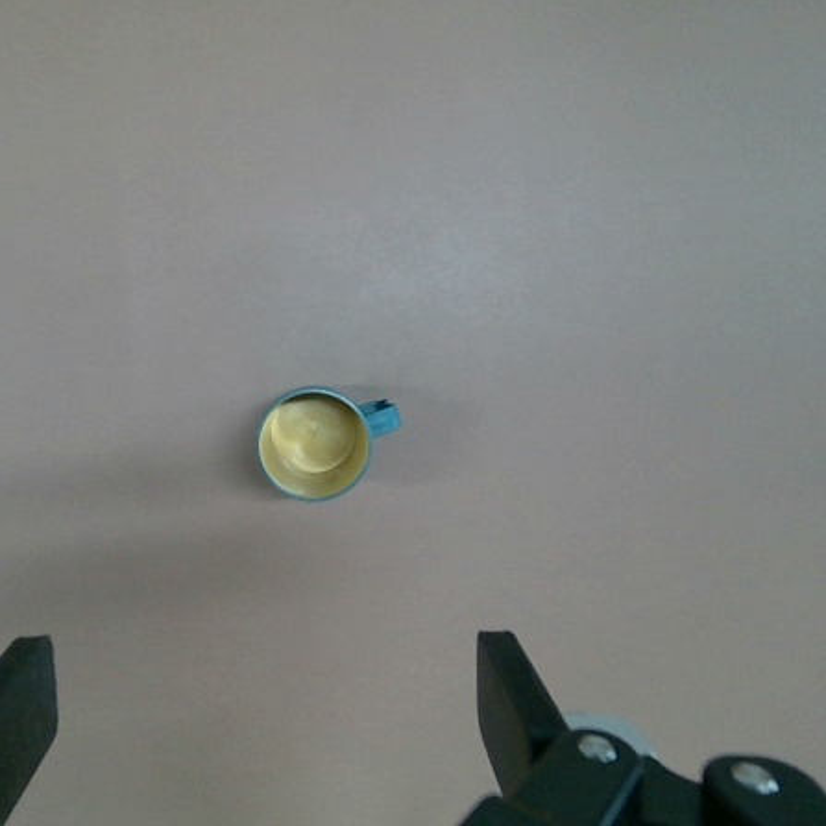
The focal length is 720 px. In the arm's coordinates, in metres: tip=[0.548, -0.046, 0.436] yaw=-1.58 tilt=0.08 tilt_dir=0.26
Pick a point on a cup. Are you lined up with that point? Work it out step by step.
Cup: pixel (316, 437)
Spot straight below the gripper: (308, 436)
Offset right in the image: about 0.007 m
Offset up in the image: about -0.001 m
Image right, in the arm's axes = (cos(yaw), sin(yaw)) = (cos(-1.58), sin(-1.58)) = (-0.009, -1.000)
Image up, in the arm's axes = (-sin(yaw), cos(yaw)) = (1.000, -0.009)
Move = offset right * image right + offset up * image up = 0.007 * (-0.009, -1.000) + (-0.001) * (1.000, -0.009) = (-0.001, -0.007) m
Target = tip + move = (0.548, -0.046) + (-0.001, -0.007) = (0.547, -0.053) m
Length of the move = sqrt((-0.001)^2 + (-0.007)^2) = 0.007 m
Lined up (within 0.02 m)? 0.007 < 0.02, so yes
